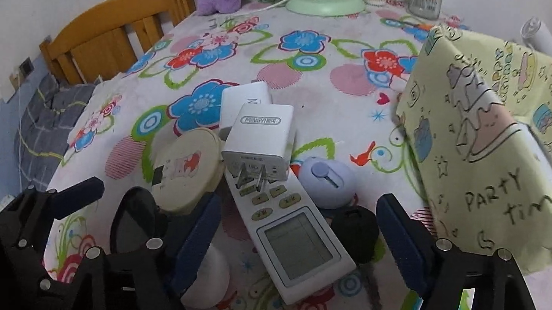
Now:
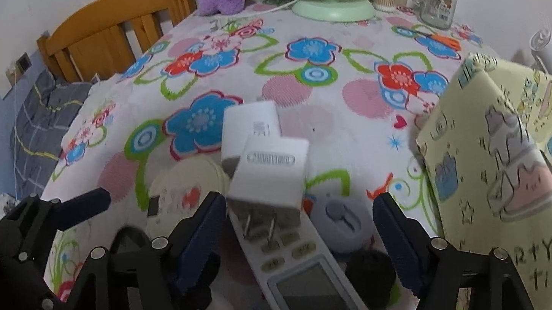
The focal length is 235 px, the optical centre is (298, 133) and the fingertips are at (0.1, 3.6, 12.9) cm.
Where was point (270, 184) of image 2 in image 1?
[258, 140]
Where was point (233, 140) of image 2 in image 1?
[229, 114]
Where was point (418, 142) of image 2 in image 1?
[397, 112]
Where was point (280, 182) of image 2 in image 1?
[267, 138]
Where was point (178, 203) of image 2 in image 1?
[180, 168]
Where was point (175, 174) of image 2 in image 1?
[178, 147]
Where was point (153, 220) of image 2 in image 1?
[157, 186]
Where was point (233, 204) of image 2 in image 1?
[228, 162]
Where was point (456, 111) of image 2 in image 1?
[425, 76]
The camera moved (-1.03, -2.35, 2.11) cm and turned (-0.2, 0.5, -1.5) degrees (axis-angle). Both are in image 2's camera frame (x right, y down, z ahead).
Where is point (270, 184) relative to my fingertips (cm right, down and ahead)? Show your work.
Match in image 1: (258, 140)
Lens distortion: small
Without the rotation = (258, 140) rotated by (0.2, -0.5, 1.5) degrees = (256, 138)
Parallax in y = 138 - 184 = -46 px
Pixels from centre = 138 - 133 = 5 px
Depth = (focal length × move down - pixels from centre × move ahead) / parallax = (235 × (-2.35) - 5 × 2.11) / (-46) = (-552.25 - 10.55) / (-46) = -562.8 / (-46) = 12.2 cm
Right of the camera = (x - centre x) × depth / focal length = (270 - 298) × 12.2 / 235 = -1.5 cm
Down from the camera = (y - centre y) × depth / focal length = (184 - 133) × 12.2 / 235 = 2.6 cm
From the fingertips = (right, down, depth) - fingertips = (-1.5, 2.6, 12.2) - (0.1, 3.6, 12.9) = (-1.6, -1.0, -0.7) cm
Between the fingers? maybe
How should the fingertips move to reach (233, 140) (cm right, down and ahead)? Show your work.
Match in image 1: (229, 114)
Lens distortion: small
Without the rotation = (229, 114) rotated by (0.2, -0.5, 1.5) degrees = (227, 111)
Parallax in y = 111 - 140 = -29 px
Pixels from centre = 111 - 133 = -22 px
Depth = (focal length × move down - pixels from centre × move ahead) / parallax = (235 × (-2.35) - (-22) × 2.11) / (-29) = (-552.25 - (-46.42)) / (-29) = -505.83 / (-29) = 17.4 cm
Right of the camera ≈ -5.0 cm
Down from the camera ≈ 0.5 cm
From the fingertips = (right, down, depth) - fingertips = (-5.0, 0.5, 17.4) - (0.1, 3.6, 12.9) = (-5.1, -3.1, 4.5) cm
Between the fingers? no
